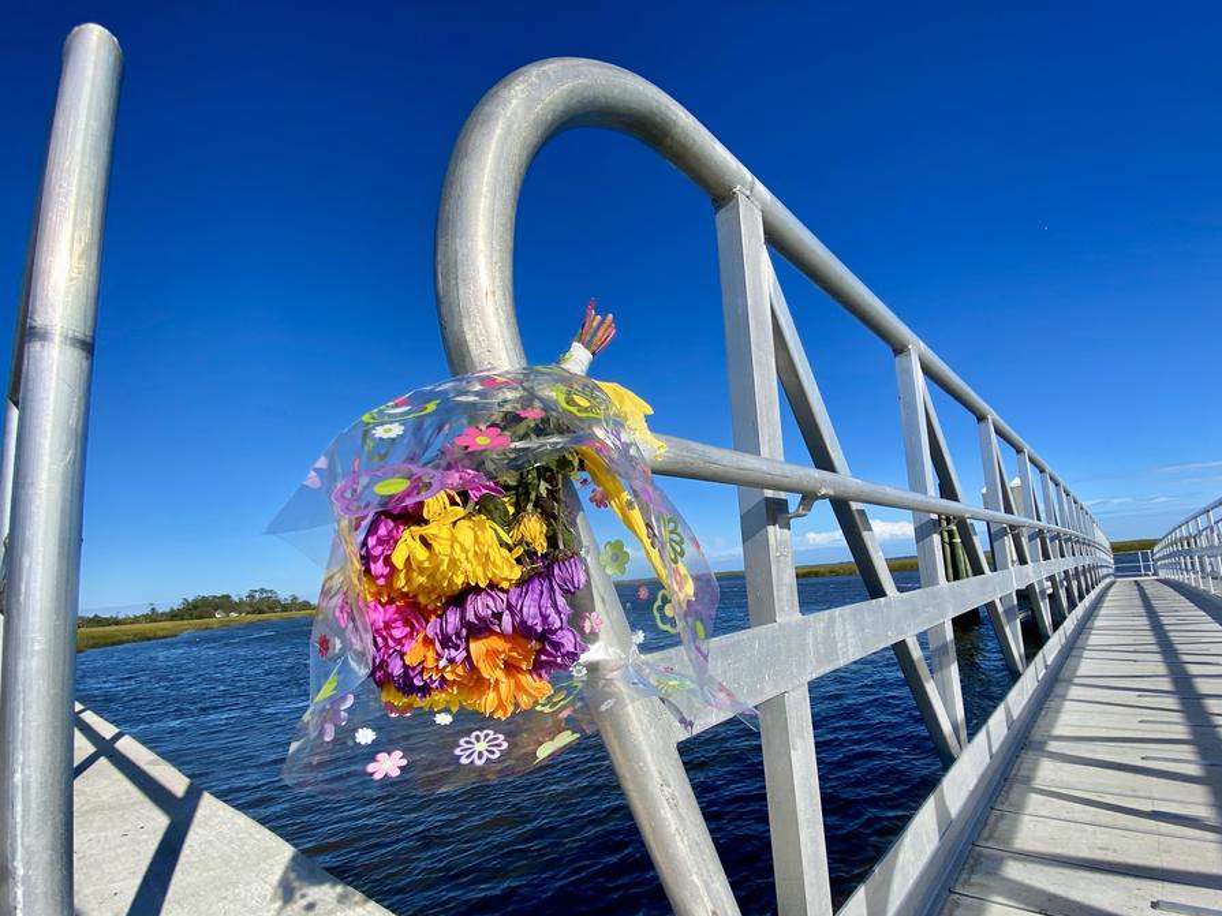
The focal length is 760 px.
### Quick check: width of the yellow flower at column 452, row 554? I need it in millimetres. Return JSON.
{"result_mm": 103}

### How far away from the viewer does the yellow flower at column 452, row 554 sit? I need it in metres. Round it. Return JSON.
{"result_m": 0.60}

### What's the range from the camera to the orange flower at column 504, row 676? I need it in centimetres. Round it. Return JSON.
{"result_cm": 65}

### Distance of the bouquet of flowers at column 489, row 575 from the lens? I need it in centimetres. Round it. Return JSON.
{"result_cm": 61}

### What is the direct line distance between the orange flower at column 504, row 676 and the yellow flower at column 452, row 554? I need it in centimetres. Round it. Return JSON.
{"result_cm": 12}

